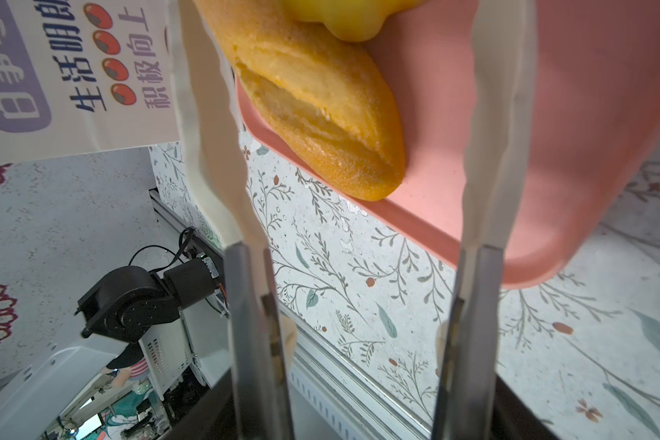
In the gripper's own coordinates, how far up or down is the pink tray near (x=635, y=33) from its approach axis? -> 95 millimetres up
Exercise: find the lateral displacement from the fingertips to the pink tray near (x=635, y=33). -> 97 millimetres right
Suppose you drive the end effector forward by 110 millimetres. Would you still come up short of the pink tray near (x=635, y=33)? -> nope
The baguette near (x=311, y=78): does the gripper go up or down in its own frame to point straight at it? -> up
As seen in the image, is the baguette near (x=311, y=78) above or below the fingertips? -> above
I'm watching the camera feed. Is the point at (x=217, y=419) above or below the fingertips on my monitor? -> below
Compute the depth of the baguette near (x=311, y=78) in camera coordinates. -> roughly 128 millimetres
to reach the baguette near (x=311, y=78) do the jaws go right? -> nope
